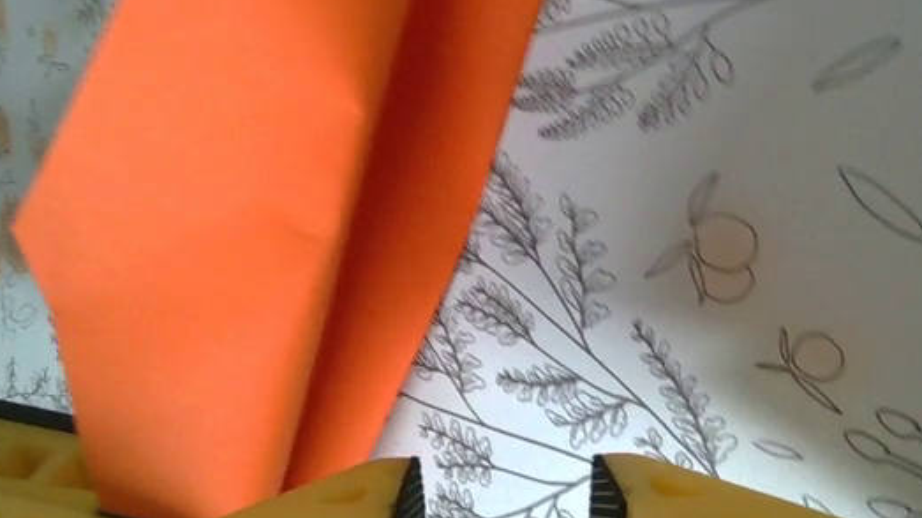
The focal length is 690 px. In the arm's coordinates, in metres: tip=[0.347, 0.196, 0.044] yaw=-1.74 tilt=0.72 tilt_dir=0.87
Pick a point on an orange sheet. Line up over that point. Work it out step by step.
Orange sheet: at (187, 208)
Where the gripper would land: (612, 418)
Offset right in the image ≈ -0.044 m
Offset up in the image ≈ 0.037 m
Image right, in the arm's axes = (cos(yaw), sin(yaw)) = (cos(-1.74), sin(-1.74)) = (-0.168, -0.986)
Image up, in the arm's axes = (-sin(yaw), cos(yaw)) = (0.986, -0.168)
Move = offset right × image right + offset up × image up = -0.044 × (-0.168, -0.986) + 0.037 × (0.986, -0.168) = (0.044, 0.037) m
New position = tip + move = (0.347, 0.196) + (0.044, 0.037) = (0.391, 0.233) m
Length of the move = √(0.044² + 0.037²) = 0.057 m
Lined up already (within 0.02 m)? 0.057 ≥ 0.02, so no
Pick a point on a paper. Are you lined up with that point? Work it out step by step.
Paper: at (787, 203)
Where the gripper would land: (612, 418)
Offset right in the image ≈ 0.027 m
Offset up in the image ≈ 0.037 m
Image right, in the arm's axes = (cos(yaw), sin(yaw)) = (cos(-1.74), sin(-1.74)) = (-0.168, -0.986)
Image up, in the arm's axes = (-sin(yaw), cos(yaw)) = (0.986, -0.168)
Move = offset right × image right + offset up × image up = 0.027 × (-0.168, -0.986) + 0.037 × (0.986, -0.168) = (0.032, -0.033) m
New position = tip + move = (0.347, 0.196) + (0.032, -0.033) = (0.379, 0.163) m
Length of the move = √(0.032² + (-0.033)²) = 0.046 m
Lined up (within 0.02 m)? 0.046 ≥ 0.02, so no
